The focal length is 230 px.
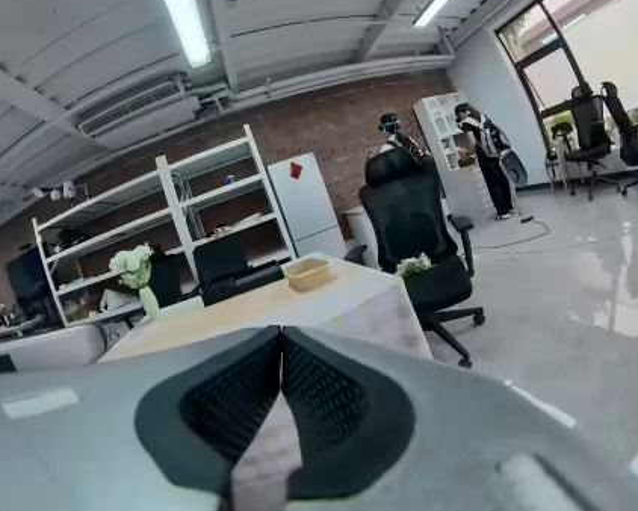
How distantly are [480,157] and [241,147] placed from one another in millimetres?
2912

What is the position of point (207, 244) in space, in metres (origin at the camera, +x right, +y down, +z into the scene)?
(-1.009, -0.083, 1.932)

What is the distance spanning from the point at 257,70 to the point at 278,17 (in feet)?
2.791

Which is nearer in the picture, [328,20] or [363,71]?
[328,20]

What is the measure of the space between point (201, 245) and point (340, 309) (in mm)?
1843

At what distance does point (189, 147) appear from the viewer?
2.377 metres

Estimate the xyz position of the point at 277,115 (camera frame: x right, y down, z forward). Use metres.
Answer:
(-0.511, -1.817, 2.582)

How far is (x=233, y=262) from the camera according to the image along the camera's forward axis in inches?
74.74

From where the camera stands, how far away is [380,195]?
55.37 inches

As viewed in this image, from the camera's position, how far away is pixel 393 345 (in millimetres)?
501

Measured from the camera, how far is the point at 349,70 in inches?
92.10

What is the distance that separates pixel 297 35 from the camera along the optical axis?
180.3cm

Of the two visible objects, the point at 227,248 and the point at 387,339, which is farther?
the point at 227,248

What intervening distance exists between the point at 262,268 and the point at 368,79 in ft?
11.100

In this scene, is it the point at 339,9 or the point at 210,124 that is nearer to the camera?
the point at 339,9

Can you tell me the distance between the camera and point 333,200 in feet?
9.517

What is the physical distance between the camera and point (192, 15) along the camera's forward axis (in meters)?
0.840

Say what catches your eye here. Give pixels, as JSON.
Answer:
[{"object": "tan container", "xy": [309, 272]}]
